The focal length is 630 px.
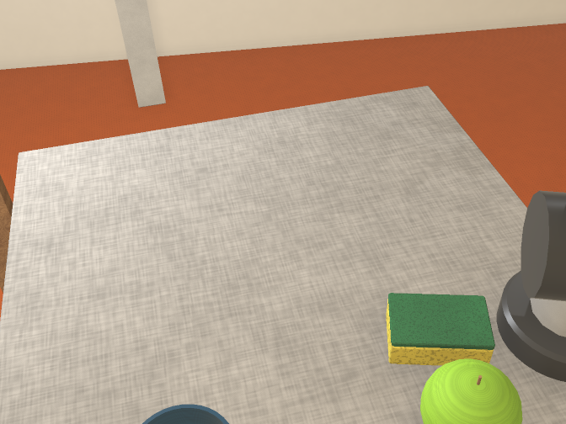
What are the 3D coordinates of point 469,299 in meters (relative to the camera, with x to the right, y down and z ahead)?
(0.183, 0.086, 0.614)

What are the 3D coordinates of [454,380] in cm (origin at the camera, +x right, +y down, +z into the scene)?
(13.8, 13.6, 50.5)

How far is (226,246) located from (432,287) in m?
0.237

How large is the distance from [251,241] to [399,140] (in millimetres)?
276

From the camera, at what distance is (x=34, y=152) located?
881 mm

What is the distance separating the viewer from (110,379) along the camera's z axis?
1.980 feet

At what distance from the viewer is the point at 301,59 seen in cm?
285.5

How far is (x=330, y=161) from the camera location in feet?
2.768

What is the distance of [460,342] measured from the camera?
0.577 metres

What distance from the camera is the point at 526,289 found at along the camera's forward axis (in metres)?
0.566

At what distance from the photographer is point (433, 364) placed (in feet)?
1.962

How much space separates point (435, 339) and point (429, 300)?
0.046 metres

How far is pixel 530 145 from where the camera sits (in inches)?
91.30

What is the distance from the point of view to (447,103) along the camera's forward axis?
100.12 inches

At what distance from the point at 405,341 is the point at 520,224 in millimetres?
255

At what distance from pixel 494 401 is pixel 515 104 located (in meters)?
2.250

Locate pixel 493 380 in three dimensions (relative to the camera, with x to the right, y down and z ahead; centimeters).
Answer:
(16.9, 13.6, 50.2)

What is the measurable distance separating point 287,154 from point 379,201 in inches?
6.01
